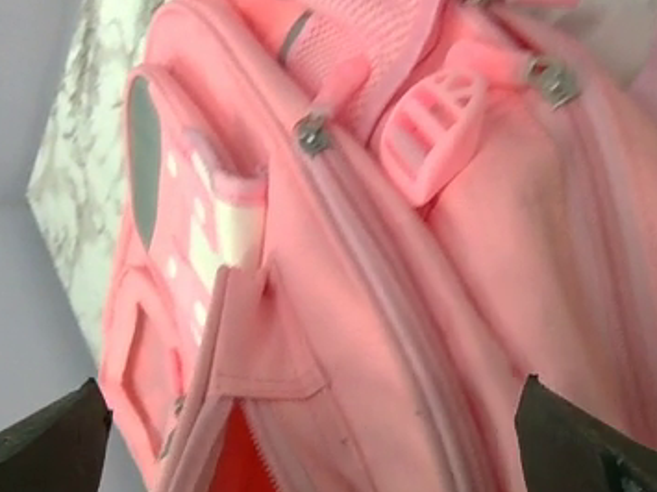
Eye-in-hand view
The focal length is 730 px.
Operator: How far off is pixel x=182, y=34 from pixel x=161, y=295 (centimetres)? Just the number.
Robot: 13.7
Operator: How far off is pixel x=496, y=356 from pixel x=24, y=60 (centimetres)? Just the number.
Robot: 58.4
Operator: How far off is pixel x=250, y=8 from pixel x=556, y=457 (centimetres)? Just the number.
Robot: 25.4
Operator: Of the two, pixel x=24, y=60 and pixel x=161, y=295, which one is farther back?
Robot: pixel x=24, y=60
